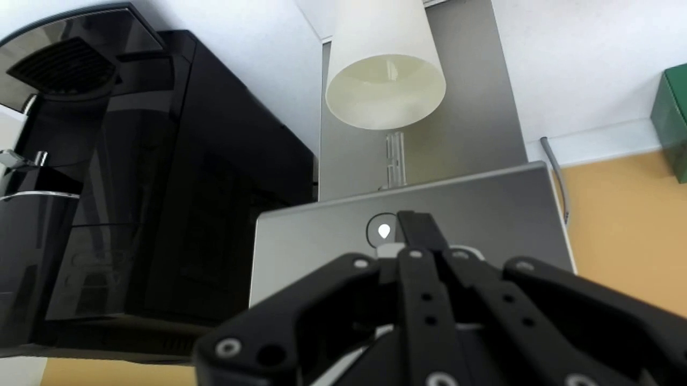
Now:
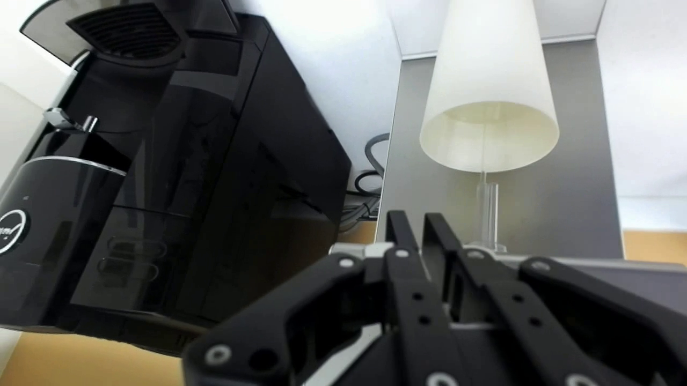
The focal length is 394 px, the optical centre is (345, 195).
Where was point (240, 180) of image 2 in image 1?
[190, 183]
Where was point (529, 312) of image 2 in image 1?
on the gripper
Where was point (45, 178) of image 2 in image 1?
[7, 215]
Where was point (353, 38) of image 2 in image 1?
[274, 33]
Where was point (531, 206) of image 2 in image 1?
[447, 151]
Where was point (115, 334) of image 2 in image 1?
[96, 344]
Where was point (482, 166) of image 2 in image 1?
[395, 123]
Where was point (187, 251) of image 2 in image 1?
[145, 254]
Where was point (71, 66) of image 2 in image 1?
[23, 113]
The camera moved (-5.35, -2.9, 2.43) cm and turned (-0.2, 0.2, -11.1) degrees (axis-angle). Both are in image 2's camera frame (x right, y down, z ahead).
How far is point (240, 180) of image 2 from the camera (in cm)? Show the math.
Same point in image 1: (190, 183)
Lens distortion: small
With the camera's turn undone = (190, 183) rotated by (0.2, -0.2, 11.1) degrees = (194, 152)
Disparity in x = 194 - 240 = -46 px
Pixels from centre = 194 - 345 = -151 px
Depth = (focal length * move right - pixels from centre * move ahead) / disparity = (394 * (-5.35) - (-151) * 2.43) / (-46) = (-2107.9 - (-366.93)) / (-46) = -1740.97 / (-46) = 37.8 cm
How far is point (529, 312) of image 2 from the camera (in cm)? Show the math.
Same point in image 1: it moves with the camera, so can't triangulate
Depth ≈ 9.2 cm
